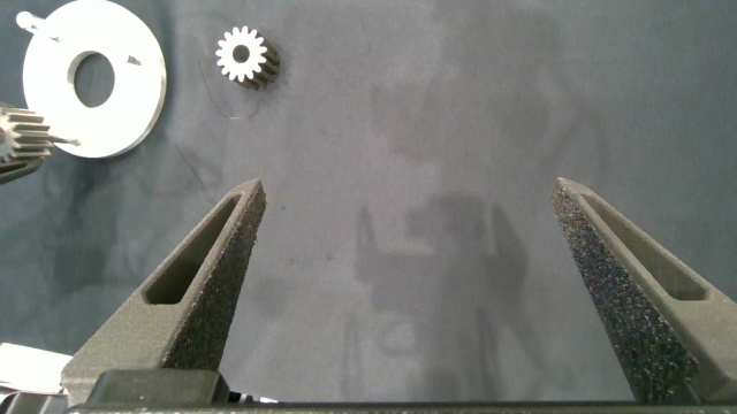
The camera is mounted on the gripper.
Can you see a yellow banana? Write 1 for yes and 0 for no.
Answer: 0
If you stretched a string from the disc @ (127, 109) straight to the spot at pixel (440, 334), how long would it be, in cm? Reply in plain English.
Answer: distance from the disc @ (127, 109) to the spot at pixel (440, 334) is roughly 32.5 centimeters
